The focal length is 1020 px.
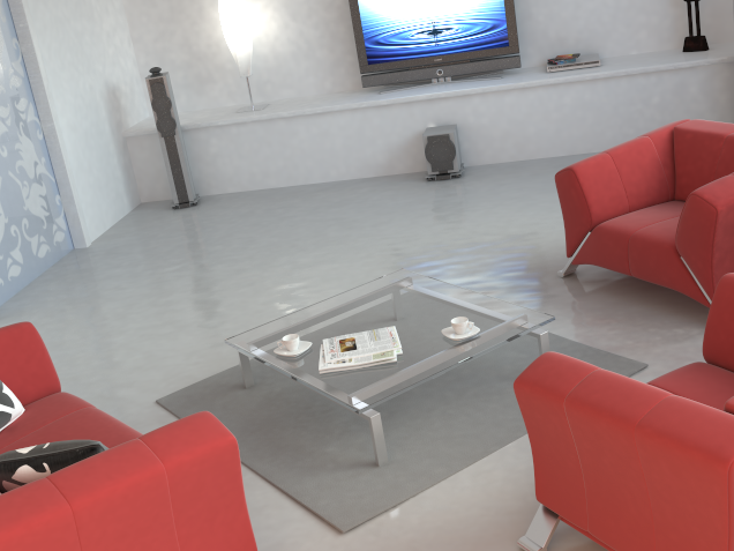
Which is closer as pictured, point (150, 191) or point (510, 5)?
point (510, 5)

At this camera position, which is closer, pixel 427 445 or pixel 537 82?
pixel 427 445

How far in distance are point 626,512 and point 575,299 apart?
2476 mm

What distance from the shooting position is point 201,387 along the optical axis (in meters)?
5.19

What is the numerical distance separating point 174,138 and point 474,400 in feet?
15.5

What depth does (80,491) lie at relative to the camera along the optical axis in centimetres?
303

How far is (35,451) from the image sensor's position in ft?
10.7

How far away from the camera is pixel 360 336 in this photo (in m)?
4.67

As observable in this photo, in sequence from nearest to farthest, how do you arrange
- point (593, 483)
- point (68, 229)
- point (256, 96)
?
point (593, 483), point (68, 229), point (256, 96)

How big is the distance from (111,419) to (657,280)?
2702mm

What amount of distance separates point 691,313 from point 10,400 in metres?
3.22

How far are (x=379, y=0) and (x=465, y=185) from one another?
1789mm

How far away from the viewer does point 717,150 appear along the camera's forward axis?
540 cm

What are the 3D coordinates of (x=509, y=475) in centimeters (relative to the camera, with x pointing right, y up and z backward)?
(56, -78, -399)

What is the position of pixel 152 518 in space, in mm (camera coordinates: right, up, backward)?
(-662, -750, -3199)

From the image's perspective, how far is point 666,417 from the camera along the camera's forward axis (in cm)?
283

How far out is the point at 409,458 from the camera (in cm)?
422

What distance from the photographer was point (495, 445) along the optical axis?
166 inches

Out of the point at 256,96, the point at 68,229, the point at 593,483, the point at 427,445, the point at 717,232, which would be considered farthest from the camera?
the point at 256,96

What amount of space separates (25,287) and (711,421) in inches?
223

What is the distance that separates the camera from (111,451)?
10.5 ft

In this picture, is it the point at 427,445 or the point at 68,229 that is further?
the point at 68,229

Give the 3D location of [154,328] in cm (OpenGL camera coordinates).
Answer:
(-126, -31, -612)
